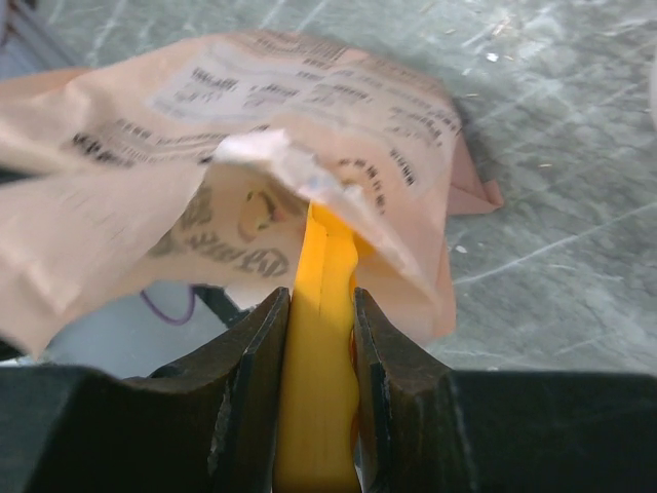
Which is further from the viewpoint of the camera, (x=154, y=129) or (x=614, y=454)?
(x=154, y=129)

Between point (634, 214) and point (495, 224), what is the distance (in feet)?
0.288

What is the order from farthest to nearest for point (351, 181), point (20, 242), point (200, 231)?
point (200, 231)
point (351, 181)
point (20, 242)

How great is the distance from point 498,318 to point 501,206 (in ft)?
0.296

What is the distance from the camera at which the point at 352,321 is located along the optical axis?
0.128 m

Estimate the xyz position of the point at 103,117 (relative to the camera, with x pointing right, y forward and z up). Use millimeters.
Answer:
(-119, 203, 65)

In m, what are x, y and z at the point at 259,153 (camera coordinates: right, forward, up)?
(-0.028, 0.148, 0.033)

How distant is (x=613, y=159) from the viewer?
0.860ft

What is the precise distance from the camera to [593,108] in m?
0.261

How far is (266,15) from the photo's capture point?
35.8 cm

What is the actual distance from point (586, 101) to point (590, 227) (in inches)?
3.33

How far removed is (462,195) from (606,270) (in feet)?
0.366

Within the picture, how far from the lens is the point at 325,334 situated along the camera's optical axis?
12.3 cm

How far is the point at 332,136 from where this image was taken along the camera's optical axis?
18.5 cm

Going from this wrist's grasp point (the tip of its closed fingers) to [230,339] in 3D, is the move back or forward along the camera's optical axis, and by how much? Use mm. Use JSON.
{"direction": "back", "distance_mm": 57}

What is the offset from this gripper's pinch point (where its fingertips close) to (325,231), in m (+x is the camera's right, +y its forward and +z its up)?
(0.001, 0.012, 0.024)

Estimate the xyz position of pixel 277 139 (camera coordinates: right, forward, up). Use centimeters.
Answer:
(-2.2, 14.9, 3.9)

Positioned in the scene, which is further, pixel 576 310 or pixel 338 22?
pixel 338 22

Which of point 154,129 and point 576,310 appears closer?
point 154,129

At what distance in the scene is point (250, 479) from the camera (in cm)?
8.1

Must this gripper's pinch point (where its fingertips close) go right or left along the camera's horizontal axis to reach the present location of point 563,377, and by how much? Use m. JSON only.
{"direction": "right", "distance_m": 0.024}

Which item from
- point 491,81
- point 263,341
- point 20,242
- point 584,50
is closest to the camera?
point 263,341

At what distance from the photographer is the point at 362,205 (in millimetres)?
150

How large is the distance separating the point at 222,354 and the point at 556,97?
0.923 ft

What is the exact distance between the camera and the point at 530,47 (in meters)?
0.270

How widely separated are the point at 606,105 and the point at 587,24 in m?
0.052

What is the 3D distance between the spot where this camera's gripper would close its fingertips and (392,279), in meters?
0.037
